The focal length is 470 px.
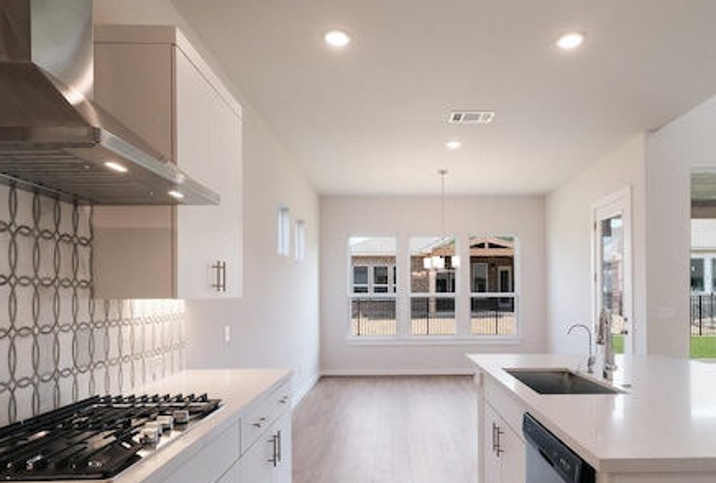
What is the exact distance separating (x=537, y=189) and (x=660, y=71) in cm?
402

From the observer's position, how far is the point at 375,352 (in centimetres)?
749

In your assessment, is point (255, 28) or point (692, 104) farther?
point (692, 104)

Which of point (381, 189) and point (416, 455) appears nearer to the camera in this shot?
point (416, 455)

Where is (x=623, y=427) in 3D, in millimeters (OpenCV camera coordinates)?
(842, 591, 1381)

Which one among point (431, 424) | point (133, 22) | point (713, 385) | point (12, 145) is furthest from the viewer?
point (431, 424)

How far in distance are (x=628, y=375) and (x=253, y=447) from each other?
6.15ft

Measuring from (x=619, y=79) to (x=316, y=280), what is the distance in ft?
16.3

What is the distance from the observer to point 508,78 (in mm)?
3407

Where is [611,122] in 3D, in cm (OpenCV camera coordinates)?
(232, -107, 422)

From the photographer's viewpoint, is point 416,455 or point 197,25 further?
point 416,455

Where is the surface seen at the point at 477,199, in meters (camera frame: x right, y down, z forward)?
(1.98, -0.67, 7.69)

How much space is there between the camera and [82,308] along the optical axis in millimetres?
1983

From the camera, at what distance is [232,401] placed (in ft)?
6.40

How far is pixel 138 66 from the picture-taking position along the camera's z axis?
6.41 ft

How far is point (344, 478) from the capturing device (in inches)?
130

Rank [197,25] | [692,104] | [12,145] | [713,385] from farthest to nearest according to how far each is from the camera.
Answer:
[692,104], [197,25], [713,385], [12,145]

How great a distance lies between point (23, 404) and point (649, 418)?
2.11 meters

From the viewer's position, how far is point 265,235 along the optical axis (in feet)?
14.3

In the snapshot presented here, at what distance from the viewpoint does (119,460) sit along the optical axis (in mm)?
1197

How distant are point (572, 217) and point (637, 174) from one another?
1874mm

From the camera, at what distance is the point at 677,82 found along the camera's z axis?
337 centimetres

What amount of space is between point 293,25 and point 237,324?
2.00 m
